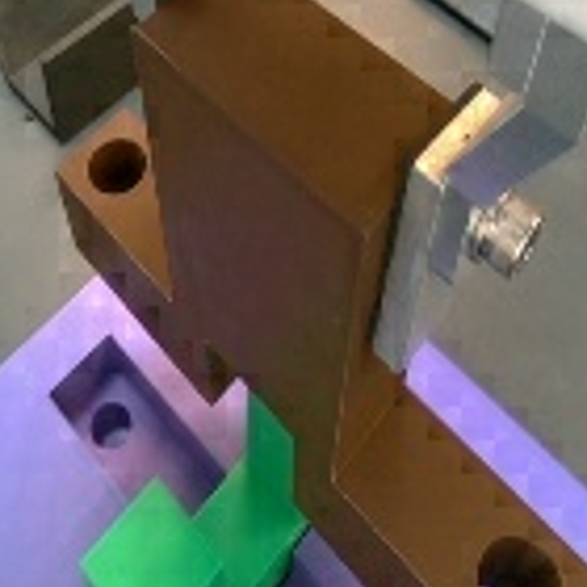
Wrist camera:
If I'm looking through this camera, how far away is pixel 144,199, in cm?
About 21.8 cm from the camera.

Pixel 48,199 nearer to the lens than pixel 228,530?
No

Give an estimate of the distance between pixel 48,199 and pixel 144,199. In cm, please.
roughly 19.9 cm

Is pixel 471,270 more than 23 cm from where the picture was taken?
Yes

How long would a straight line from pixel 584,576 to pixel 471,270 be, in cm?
Approximately 23.5 cm.

